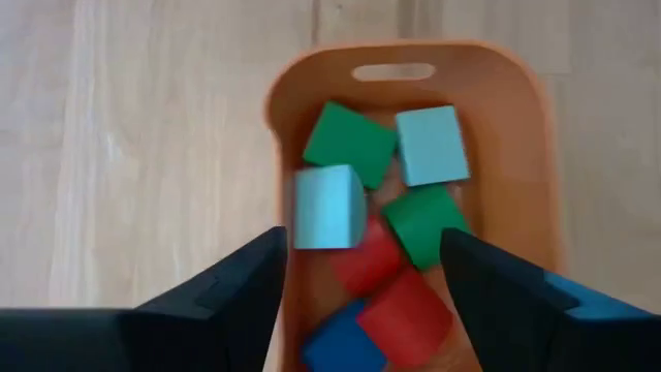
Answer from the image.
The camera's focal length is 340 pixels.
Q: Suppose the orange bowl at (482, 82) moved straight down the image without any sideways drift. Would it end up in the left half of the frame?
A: no
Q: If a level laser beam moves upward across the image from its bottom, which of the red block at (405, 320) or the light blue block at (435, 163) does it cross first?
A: the red block
